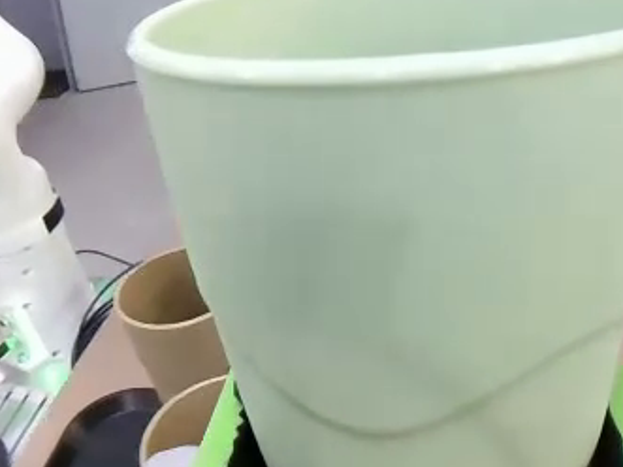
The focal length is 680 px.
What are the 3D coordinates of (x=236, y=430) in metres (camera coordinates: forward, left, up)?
(0.121, 0.014, -0.036)

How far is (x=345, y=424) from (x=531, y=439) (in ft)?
0.088

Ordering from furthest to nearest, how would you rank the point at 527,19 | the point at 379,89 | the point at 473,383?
the point at 527,19
the point at 473,383
the point at 379,89

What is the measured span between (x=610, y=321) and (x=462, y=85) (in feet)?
0.147

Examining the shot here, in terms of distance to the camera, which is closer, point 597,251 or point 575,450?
point 597,251

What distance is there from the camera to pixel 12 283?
790 millimetres

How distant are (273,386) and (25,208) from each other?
740 mm

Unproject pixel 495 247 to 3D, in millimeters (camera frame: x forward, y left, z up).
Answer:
(70, -19, -2)

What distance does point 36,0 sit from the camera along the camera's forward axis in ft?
14.573

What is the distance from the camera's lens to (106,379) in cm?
59.0

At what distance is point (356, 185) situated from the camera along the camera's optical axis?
0.221 ft

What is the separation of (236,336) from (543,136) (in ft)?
0.165

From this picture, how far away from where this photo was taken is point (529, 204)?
0.222 ft

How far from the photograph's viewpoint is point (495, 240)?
7.0 centimetres

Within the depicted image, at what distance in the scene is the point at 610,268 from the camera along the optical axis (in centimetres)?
7.9

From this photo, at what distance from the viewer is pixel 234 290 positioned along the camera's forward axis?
86 millimetres

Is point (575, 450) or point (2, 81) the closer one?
point (575, 450)

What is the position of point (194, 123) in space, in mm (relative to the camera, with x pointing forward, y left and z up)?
(73, 13, 12)

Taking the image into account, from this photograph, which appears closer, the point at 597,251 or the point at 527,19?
the point at 597,251

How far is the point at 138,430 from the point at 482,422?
489 mm

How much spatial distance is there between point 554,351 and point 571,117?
0.033 m

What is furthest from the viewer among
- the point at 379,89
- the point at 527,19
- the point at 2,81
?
the point at 2,81

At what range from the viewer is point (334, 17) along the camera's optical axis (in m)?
0.124
